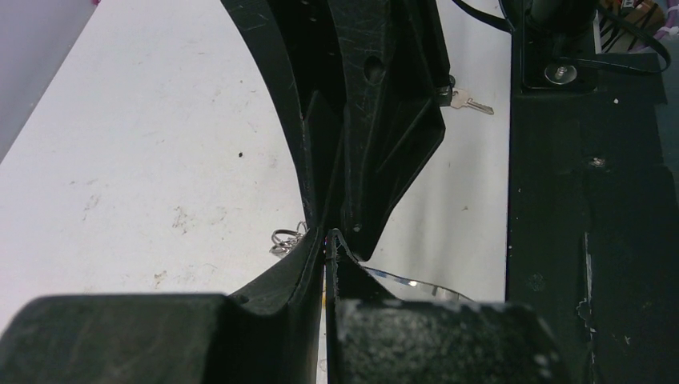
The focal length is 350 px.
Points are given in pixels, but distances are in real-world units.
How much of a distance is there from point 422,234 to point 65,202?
0.463 meters

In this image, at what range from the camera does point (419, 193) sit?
1.156ft

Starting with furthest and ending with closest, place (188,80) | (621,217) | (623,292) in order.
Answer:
(188,80)
(621,217)
(623,292)

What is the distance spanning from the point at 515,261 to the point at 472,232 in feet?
0.144

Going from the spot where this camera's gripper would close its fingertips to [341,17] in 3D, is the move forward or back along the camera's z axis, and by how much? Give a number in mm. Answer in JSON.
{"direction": "back", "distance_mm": 29}

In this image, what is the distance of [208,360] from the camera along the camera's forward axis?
0.034 metres

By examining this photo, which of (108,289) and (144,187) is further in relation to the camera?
(144,187)

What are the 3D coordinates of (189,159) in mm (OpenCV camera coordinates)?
(-188, -47, 439)

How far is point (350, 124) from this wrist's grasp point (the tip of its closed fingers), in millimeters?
48

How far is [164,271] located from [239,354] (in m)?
0.389

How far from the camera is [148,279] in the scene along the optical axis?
1.257 ft

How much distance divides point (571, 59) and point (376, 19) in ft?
1.151

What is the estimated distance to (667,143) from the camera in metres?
0.316

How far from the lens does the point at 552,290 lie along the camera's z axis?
0.291 meters

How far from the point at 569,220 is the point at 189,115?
459 mm

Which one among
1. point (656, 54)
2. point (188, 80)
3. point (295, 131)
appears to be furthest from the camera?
point (188, 80)

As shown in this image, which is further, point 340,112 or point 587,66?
point 587,66

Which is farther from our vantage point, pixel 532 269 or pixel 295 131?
pixel 532 269

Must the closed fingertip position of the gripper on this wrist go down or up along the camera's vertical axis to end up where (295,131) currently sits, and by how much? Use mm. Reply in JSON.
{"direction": "up", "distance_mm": 45}

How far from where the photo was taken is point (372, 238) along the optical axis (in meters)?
0.151

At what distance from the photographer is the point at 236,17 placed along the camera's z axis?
14.0 cm

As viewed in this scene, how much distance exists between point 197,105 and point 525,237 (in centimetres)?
42.9

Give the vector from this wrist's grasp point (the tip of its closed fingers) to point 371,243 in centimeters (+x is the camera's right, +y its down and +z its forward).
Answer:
(2.0, 0.4, 0.2)

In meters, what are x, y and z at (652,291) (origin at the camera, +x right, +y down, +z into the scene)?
(0.251, 0.076, 0.273)

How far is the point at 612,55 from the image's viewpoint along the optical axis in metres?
0.358

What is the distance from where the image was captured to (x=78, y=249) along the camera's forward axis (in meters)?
0.421

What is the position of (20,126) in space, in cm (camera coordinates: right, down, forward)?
(-51.3, -11.3, 55.4)
